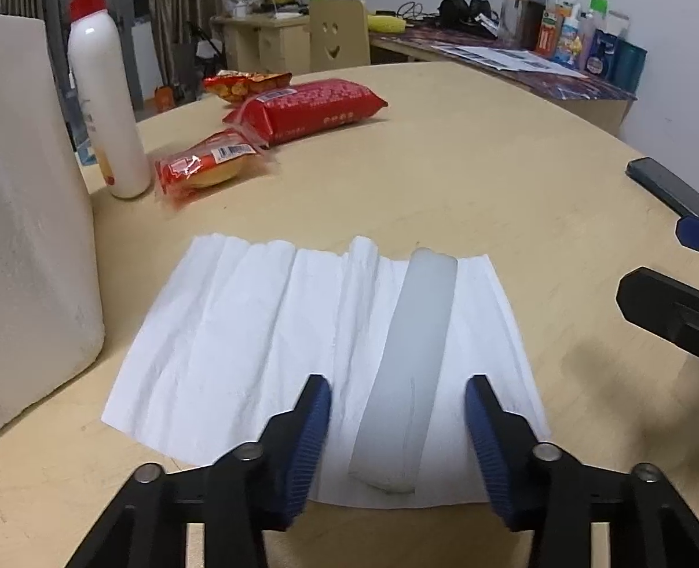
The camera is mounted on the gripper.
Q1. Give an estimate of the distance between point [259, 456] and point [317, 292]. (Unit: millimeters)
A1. Point [317, 292] lies at a distance from point [259, 456] of about 91 millimeters.

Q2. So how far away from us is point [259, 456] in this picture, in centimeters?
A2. In camera coordinates, point [259, 456] has a depth of 7.5 centimeters.

